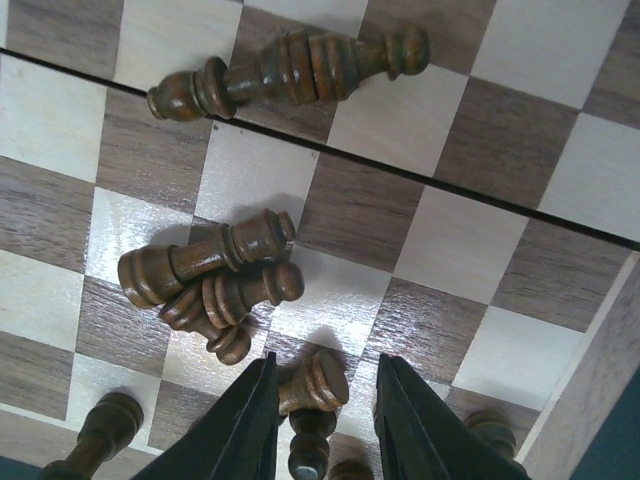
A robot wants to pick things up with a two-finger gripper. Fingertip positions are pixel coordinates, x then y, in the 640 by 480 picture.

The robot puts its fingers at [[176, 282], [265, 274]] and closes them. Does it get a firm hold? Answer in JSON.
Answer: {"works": false, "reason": "too_narrow"}

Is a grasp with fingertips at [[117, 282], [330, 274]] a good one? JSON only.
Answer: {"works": true}

